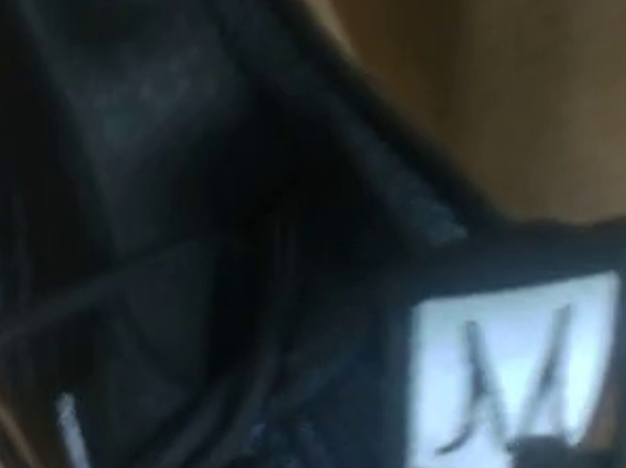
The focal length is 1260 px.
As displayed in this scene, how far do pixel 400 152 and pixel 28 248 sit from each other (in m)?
0.054

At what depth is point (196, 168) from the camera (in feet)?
0.566

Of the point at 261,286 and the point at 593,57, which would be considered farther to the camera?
the point at 593,57

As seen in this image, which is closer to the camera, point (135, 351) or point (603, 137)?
point (135, 351)

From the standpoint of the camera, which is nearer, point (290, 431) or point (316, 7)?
point (290, 431)

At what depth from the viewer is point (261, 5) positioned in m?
0.177

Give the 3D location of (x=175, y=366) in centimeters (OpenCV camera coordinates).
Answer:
(-1.9, 1.8, 17.1)

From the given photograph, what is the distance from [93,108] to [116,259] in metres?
0.020

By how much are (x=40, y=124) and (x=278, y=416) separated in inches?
1.96

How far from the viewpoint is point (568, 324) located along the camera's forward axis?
0.156 m

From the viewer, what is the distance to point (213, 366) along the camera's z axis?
17.2 centimetres

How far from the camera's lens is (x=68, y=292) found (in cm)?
16.8

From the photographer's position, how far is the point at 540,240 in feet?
0.511

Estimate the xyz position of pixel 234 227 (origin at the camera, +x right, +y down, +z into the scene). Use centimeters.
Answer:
(-1.1, -0.1, 17.5)

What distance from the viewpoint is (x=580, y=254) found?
0.154 m

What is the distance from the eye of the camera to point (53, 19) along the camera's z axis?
0.164 m
